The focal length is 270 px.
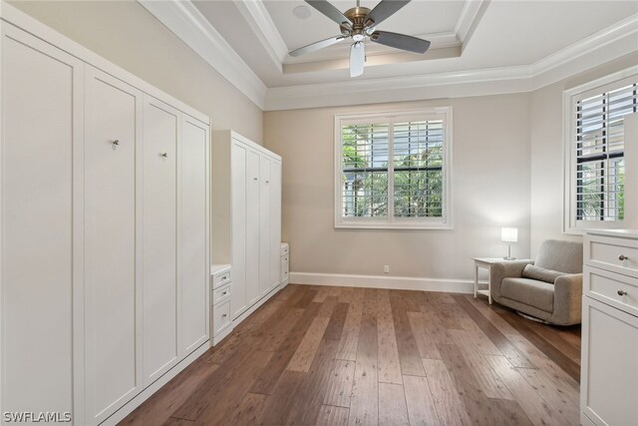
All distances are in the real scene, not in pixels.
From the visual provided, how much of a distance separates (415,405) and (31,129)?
99.3 inches

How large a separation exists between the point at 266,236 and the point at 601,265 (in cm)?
320

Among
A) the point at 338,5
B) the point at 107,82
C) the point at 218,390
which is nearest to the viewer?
the point at 107,82

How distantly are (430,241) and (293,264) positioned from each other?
2.28 meters

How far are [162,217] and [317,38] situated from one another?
3.02 metres

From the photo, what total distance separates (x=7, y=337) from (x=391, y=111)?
14.9 feet

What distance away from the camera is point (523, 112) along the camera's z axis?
3922mm

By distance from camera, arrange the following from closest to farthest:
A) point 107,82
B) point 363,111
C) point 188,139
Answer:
point 107,82 → point 188,139 → point 363,111

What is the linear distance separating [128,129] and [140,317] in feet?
3.91

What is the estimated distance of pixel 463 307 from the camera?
3.45 m

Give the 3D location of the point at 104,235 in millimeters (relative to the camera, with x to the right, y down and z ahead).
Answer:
(-1201, 128, 1483)

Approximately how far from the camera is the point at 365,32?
92.3 inches

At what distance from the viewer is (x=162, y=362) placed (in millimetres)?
1903

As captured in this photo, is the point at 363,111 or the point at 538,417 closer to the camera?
the point at 538,417

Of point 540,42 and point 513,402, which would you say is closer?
point 513,402

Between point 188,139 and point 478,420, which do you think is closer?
point 478,420

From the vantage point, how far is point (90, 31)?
1.78 m

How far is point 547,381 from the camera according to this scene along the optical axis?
1953 millimetres

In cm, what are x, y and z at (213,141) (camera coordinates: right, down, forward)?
(-112, -76, 282)

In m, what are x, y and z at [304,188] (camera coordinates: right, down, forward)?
(-0.25, -0.43, 4.58)

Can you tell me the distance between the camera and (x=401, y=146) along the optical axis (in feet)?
14.1

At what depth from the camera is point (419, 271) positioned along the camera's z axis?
420cm

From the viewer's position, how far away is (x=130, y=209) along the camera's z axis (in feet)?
5.40
